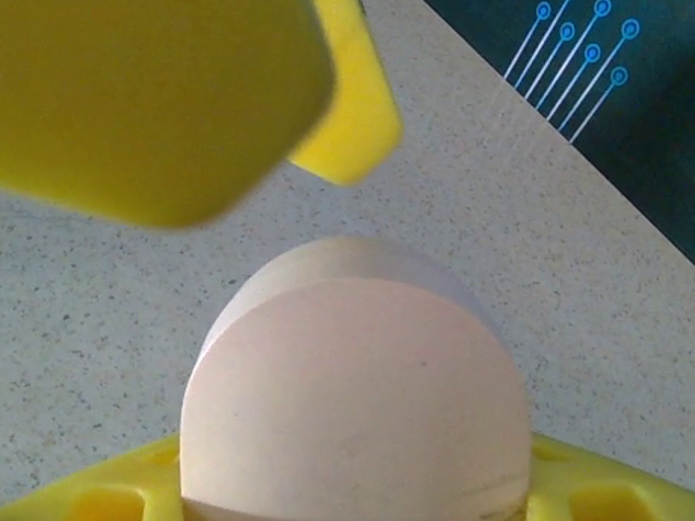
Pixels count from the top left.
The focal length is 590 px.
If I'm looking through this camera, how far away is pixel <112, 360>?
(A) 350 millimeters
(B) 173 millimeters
A
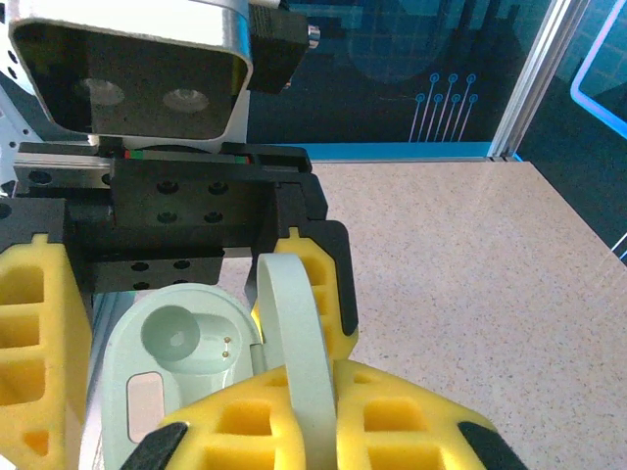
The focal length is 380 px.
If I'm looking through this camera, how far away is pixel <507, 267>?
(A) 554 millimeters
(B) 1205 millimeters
A
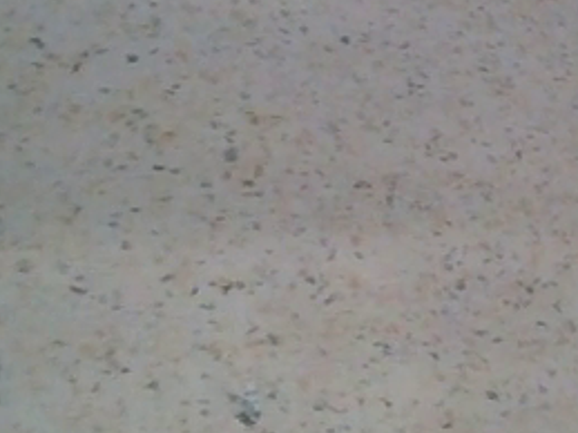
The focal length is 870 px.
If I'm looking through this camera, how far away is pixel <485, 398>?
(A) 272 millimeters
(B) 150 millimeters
A
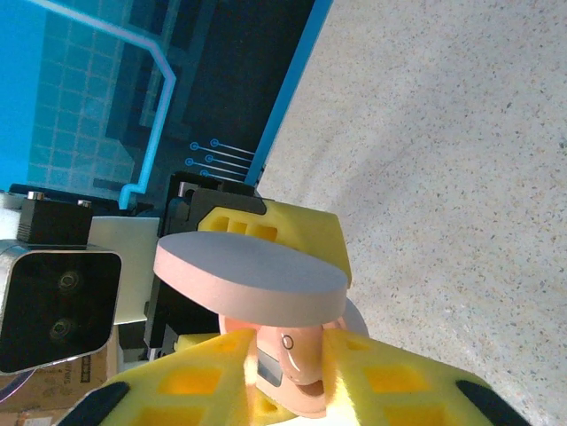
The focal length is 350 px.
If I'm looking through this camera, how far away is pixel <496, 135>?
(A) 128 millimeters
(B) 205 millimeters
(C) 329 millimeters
C
